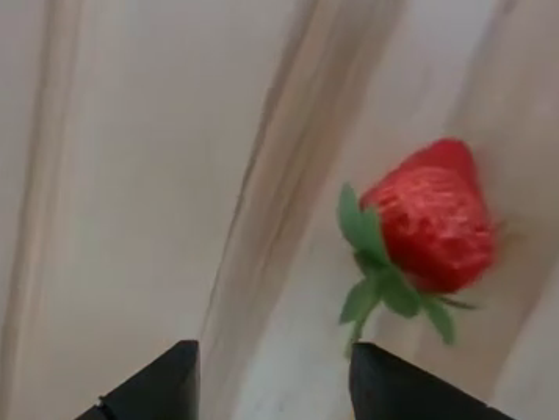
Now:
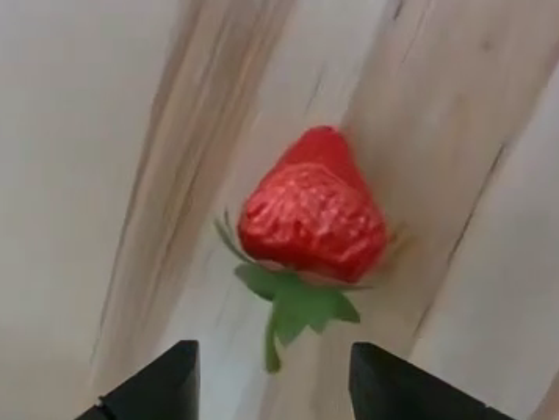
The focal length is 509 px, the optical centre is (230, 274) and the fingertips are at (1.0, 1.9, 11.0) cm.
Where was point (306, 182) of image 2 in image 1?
[437, 186]
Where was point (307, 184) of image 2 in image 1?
[438, 188]
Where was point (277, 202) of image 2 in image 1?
[407, 198]
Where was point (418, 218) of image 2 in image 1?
[525, 212]
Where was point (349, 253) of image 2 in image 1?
[466, 262]
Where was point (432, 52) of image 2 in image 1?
[543, 44]
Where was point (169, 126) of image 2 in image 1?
[281, 120]
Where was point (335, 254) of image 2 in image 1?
[453, 260]
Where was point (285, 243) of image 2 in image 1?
[408, 237]
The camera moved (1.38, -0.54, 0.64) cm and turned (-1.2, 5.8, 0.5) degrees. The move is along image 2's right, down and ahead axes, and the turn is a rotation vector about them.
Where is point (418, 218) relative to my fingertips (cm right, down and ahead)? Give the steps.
In image 1: (525, 212)
Lens distortion: small
Without the rotation = (525, 212) rotated by (1.2, -5.8, -0.5) degrees = (460, 202)
Parallax in x = 460 - 418 = 42 px
Pixels from centre = 460 - 230 = 230 px
Depth = (focal length × move right - pixels from centre × move ahead) / parallax = (509 × 1.38 - 230 × 0.64) / 42 = (702.42 - 147.2) / 42 = 555.22 / 42 = 13.2 cm
Right of the camera = (x - centre x) × depth / focal length = (418 - 230) × 13.2 / 509 = 4.9 cm
Down from the camera = (y - centre y) × depth / focal length = (218 - 274) × 13.2 / 509 = -1.5 cm
From the fingertips = (right, down, depth) - fingertips = (4.9, -1.5, 13.2) - (1.0, 1.9, 11.0) = (3.9, -3.4, 2.2) cm
Would closing now pinch that exact spot? no
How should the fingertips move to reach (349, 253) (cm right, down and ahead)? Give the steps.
In image 1: (466, 262)
Lens distortion: small
Without the rotation = (466, 262) rotated by (1.2, -5.8, -0.5) degrees = (406, 250)
Parallax in x = 406 - 349 = 57 px
Pixels from centre = 406 - 230 = 176 px
Depth = (focal length × move right - pixels from centre × move ahead) / parallax = (509 × 1.38 - 176 × 0.64) / 57 = (702.42 - 112.64) / 57 = 589.78 / 57 = 10.3 cm
Right of the camera = (x - centre x) × depth / focal length = (349 - 230) × 10.3 / 509 = 2.4 cm
Down from the camera = (y - centre y) × depth / focal length = (253 - 274) × 10.3 / 509 = -0.4 cm
From the fingertips = (right, down, depth) - fingertips = (2.4, -0.4, 10.3) - (1.0, 1.9, 11.0) = (1.4, -2.3, -0.7) cm
Would closing now pinch that exact spot? no
